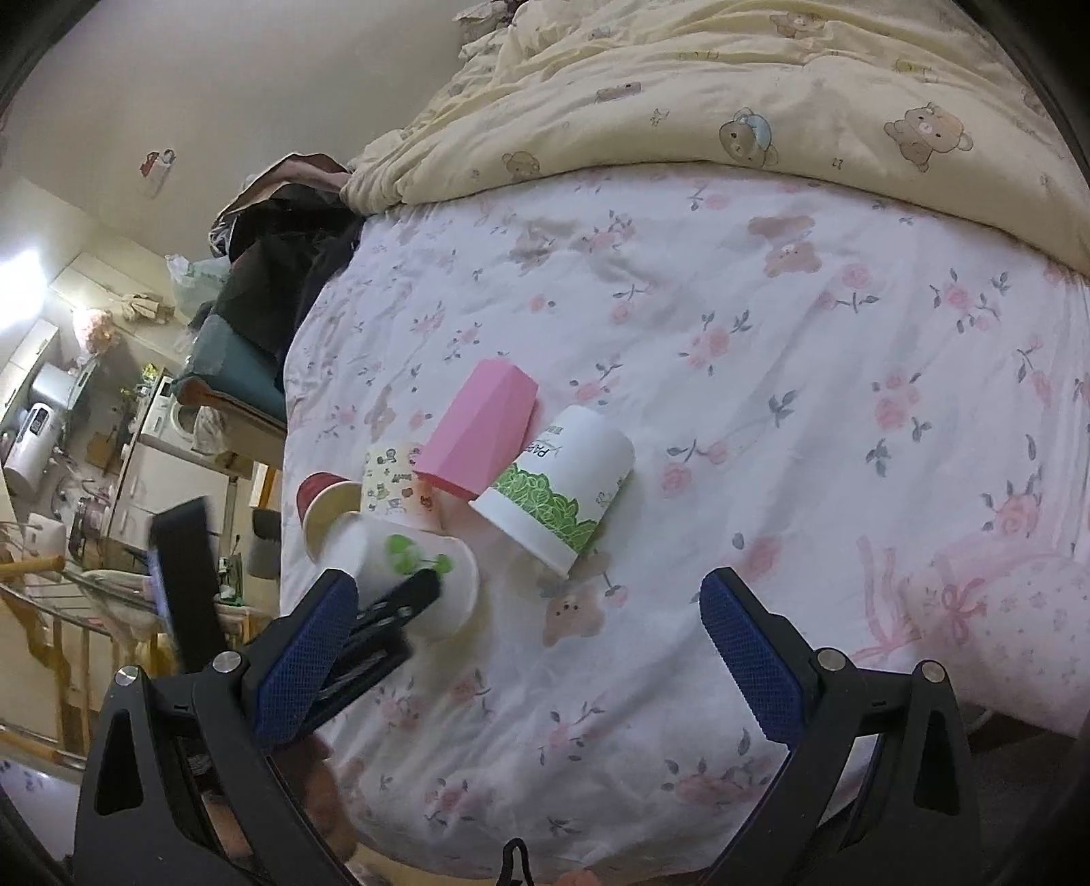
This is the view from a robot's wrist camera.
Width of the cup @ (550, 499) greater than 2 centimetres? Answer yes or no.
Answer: Yes
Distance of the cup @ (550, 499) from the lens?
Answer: 21.3 centimetres
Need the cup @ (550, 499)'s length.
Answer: 8.2 centimetres
